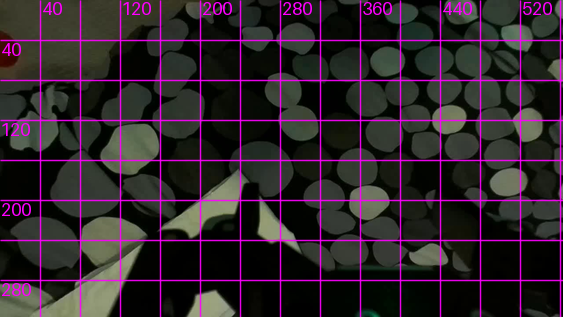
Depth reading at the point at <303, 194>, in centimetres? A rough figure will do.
The depth of the point at <303, 194> is 44 centimeters.
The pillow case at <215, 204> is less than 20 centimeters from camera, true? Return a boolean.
False
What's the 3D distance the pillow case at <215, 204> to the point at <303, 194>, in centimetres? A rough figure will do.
distance from the pillow case at <215, 204> to the point at <303, 194> is roughly 12 centimeters
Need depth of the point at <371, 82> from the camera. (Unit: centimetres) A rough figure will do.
From where the picture was taken, the point at <371, 82> is about 42 centimeters away.
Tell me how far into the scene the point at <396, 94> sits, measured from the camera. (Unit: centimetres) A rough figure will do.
The distance from the camera to the point at <396, 94> is 42 centimeters.
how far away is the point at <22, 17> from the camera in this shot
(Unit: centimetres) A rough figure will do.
The point at <22, 17> appears at a camera distance of 102 centimeters.
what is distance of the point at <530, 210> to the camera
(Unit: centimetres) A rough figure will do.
Looking through the camera, the point at <530, 210> is about 45 centimeters away.
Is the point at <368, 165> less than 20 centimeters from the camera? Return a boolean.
False
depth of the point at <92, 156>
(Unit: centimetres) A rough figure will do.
The depth of the point at <92, 156> is 45 centimeters.
